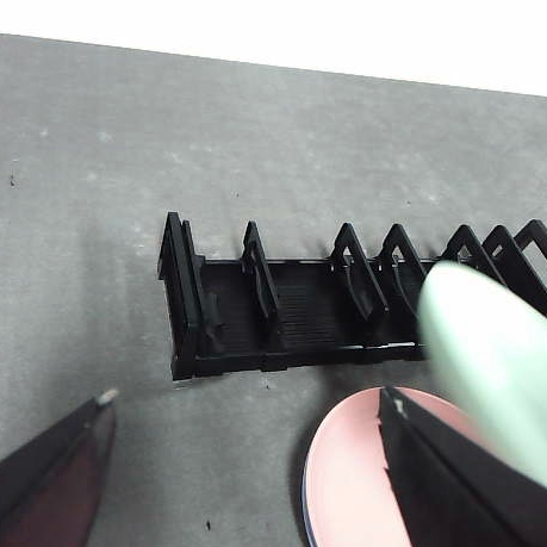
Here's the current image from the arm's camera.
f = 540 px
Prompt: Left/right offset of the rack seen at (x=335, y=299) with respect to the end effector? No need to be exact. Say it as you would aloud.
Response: Right eight centimetres.

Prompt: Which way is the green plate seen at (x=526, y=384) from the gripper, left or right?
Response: Right.

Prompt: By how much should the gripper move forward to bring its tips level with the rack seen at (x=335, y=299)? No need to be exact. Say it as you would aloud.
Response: Thirty-eight centimetres.

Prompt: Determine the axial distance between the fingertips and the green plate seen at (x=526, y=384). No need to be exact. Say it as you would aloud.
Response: Eighteen centimetres.

